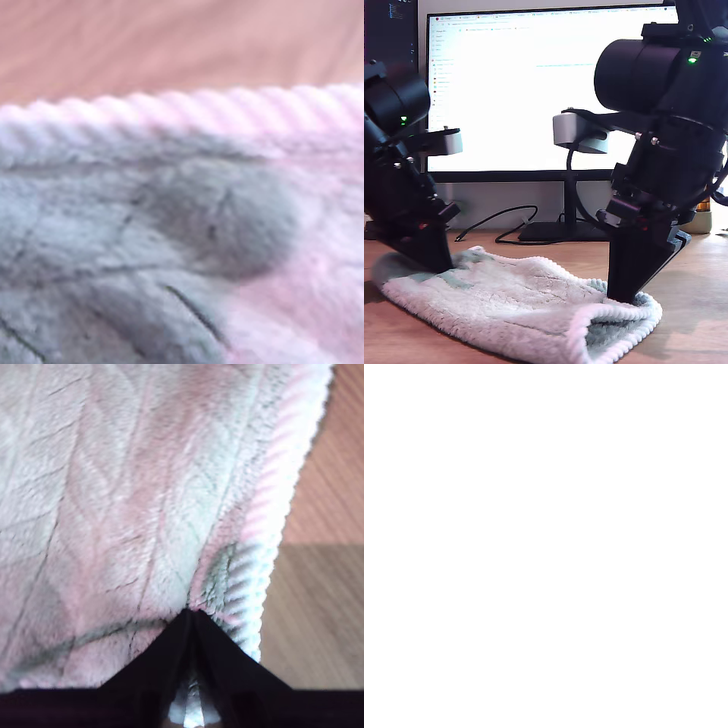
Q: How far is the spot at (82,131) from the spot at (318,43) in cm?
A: 5.5 cm
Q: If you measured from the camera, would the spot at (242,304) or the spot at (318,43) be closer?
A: The spot at (242,304)
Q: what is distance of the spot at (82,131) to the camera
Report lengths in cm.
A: 14.0 cm
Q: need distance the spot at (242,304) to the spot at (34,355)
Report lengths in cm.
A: 3.9 cm
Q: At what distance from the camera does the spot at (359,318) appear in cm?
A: 12.8 cm
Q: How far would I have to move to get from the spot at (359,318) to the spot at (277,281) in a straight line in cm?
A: 1.6 cm
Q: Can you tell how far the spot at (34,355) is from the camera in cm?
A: 12.8 cm
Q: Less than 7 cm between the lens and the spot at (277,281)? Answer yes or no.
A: No
